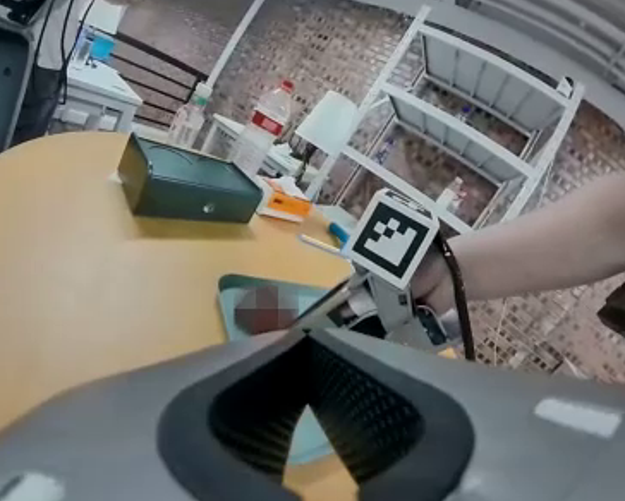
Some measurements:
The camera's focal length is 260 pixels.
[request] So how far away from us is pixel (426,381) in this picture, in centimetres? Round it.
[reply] 7
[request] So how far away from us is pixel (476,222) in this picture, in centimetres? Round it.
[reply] 171
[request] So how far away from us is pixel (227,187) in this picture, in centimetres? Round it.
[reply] 45
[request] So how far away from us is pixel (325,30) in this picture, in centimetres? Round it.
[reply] 197
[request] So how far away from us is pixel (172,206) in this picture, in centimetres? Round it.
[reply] 38
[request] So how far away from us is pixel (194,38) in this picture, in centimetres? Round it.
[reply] 261
